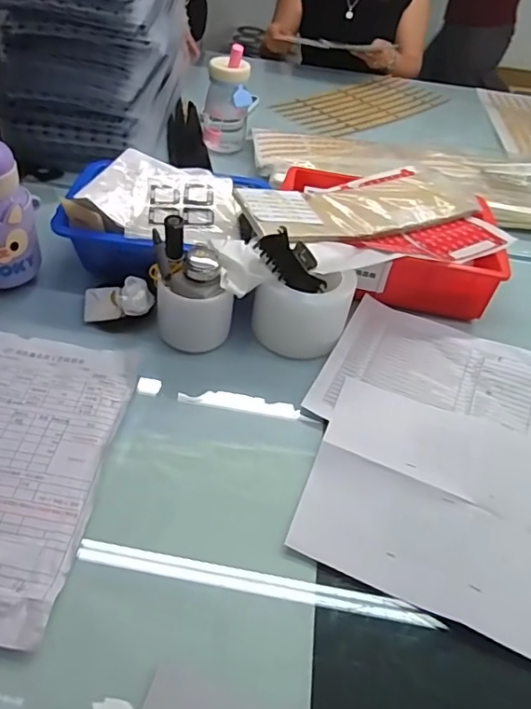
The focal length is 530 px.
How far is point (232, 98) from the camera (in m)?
0.940
